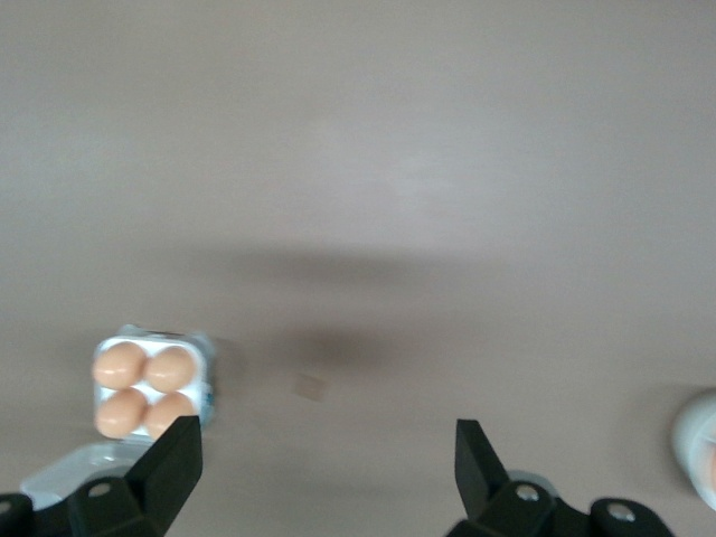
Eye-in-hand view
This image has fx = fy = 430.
Input: After a 0.16 meters push forward along its pointing axis, is the end effector still shy of the tan-orange egg located at x=170, y=371? Return a boolean.
Output: True
Input: How far to the left or right of where the gripper is pointing is the tan-orange egg located at x=170, y=371?
Output: 0.159 meters to the left.
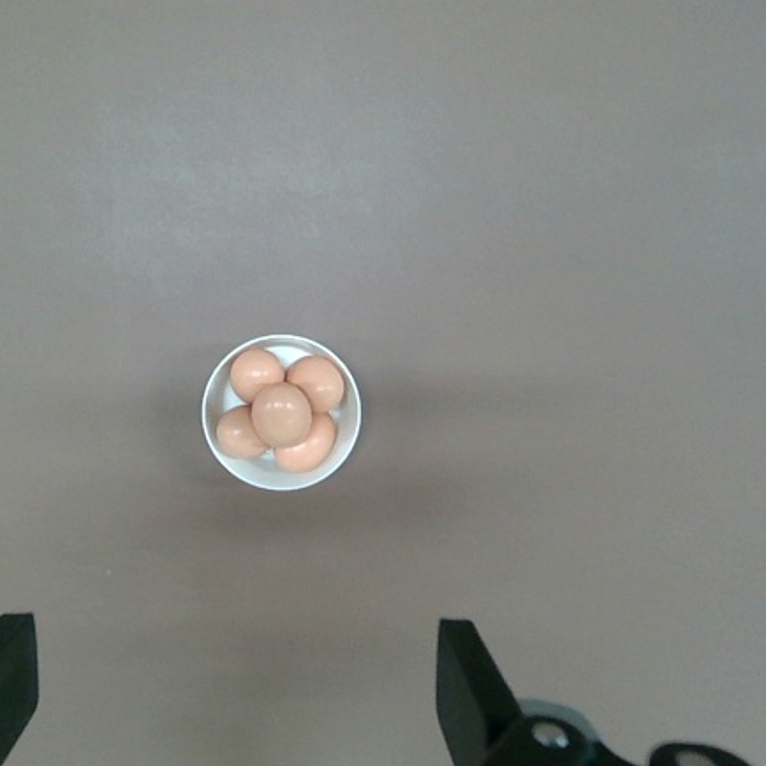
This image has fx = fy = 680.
Input: After a 0.5 meters push forward along its pointing axis, is the end effector still shy of the tan-orange egg located at x=309, y=453? Return a boolean.
Output: False
Input: How far to the left or right of where the gripper is pointing is the tan-orange egg located at x=309, y=453?
Output: 0.030 meters to the right.
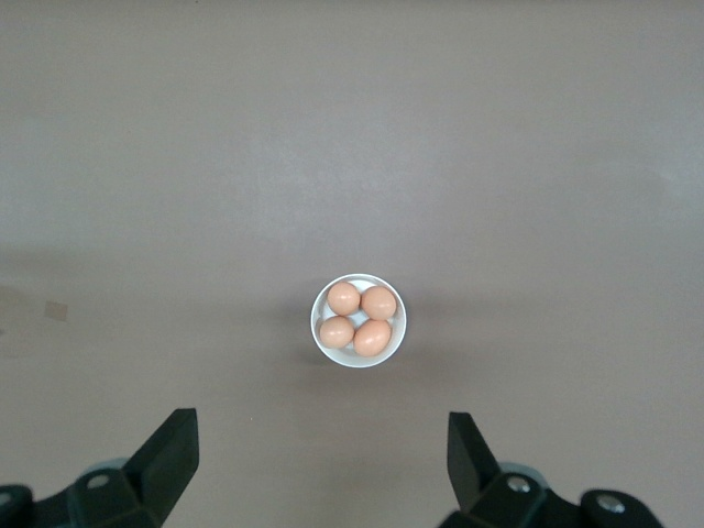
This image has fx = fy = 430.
Input: After a 0.5 meters push forward along its pointing axis, is the end effector still shy of the tan-orange egg located at x=343, y=296? Return a boolean.
Output: False
Input: How far to the left or right of where the gripper is pointing is the bowl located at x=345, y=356?
Output: 0.003 meters to the right.
